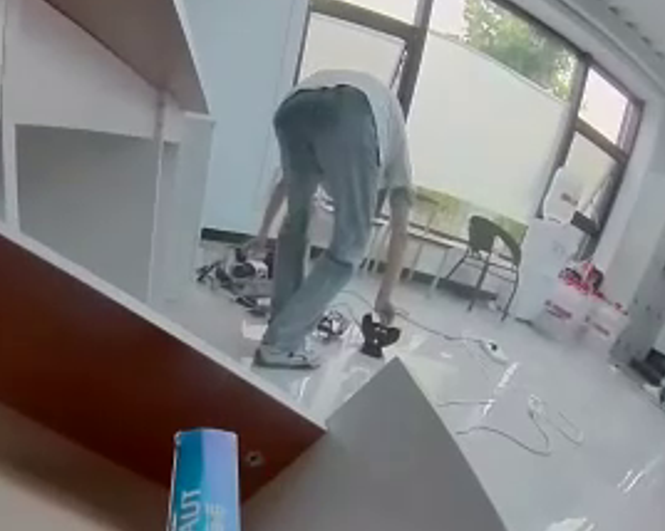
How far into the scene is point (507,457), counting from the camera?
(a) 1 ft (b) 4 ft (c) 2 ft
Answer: b
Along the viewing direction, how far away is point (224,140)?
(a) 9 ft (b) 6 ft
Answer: a
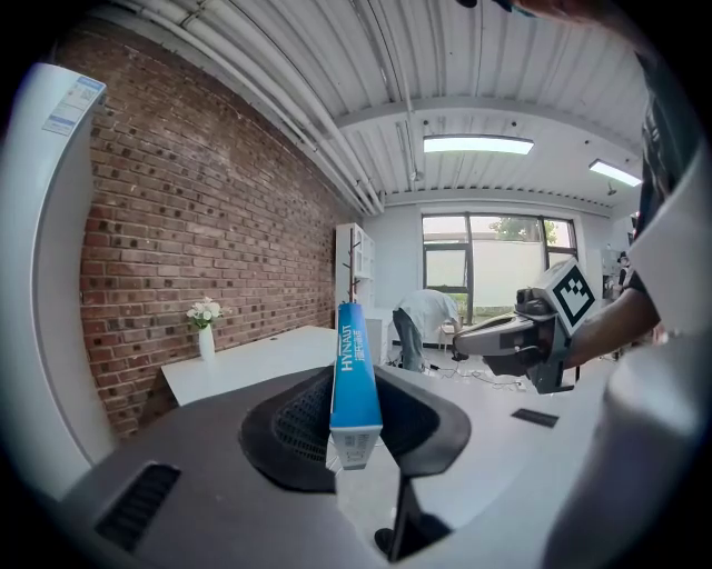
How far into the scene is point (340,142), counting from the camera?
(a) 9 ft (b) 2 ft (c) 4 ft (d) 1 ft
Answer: c
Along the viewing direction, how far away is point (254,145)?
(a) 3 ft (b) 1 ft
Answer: a
